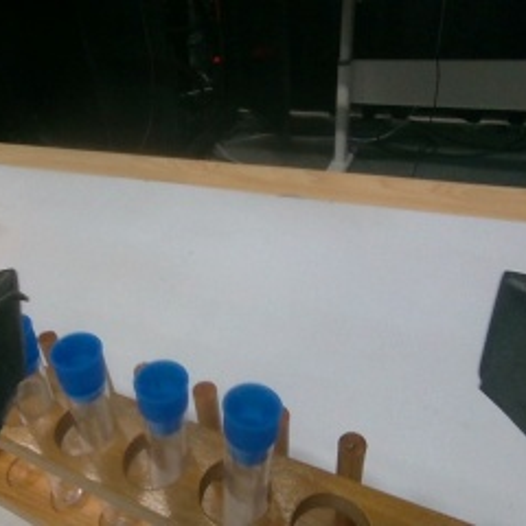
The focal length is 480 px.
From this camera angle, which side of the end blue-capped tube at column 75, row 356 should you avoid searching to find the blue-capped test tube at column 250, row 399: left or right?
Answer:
Left.
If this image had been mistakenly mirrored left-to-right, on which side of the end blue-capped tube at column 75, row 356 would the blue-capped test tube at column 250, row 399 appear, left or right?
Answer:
Left.
